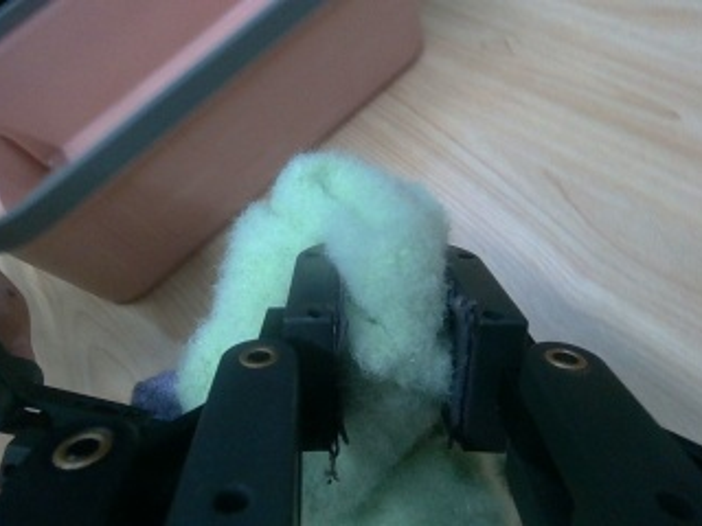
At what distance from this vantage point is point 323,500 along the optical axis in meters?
0.080

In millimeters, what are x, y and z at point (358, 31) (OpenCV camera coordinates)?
(4, -118, 242)

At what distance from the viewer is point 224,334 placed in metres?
0.092

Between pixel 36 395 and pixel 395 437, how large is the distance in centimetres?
6.6

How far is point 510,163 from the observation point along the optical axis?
0.234 metres

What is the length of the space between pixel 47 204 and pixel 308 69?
133 mm

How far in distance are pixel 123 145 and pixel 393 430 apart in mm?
168

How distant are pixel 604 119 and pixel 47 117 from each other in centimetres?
35.4

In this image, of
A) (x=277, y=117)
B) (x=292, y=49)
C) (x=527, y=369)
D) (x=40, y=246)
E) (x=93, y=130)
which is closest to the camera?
(x=527, y=369)

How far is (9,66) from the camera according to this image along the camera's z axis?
11.91 inches

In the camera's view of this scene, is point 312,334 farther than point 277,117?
No

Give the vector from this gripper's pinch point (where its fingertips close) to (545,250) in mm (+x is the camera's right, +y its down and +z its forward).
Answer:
(78, -12, 94)

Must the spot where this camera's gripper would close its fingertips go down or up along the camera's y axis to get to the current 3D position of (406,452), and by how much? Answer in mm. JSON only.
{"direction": "down", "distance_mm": 27}

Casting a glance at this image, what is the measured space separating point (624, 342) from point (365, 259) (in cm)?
14.2

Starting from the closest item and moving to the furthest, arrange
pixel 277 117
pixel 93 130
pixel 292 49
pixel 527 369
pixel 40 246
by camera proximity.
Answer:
pixel 527 369 < pixel 40 246 < pixel 292 49 < pixel 277 117 < pixel 93 130

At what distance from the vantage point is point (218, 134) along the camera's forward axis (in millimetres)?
223

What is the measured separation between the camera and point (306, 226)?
0.093m

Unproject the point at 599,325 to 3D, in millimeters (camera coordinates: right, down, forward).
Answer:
(96, 24, 185)

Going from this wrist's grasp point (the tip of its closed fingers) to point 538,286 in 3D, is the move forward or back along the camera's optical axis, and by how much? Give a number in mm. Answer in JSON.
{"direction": "forward", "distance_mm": 88}

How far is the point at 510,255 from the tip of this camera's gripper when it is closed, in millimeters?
117

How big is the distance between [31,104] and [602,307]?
36.8 centimetres

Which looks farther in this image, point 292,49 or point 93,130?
point 93,130

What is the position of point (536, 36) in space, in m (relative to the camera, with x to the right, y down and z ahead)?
(0.104, -0.128, 0.270)

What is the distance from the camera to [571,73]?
0.820ft

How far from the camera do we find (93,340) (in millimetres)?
256

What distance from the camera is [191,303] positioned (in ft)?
0.815
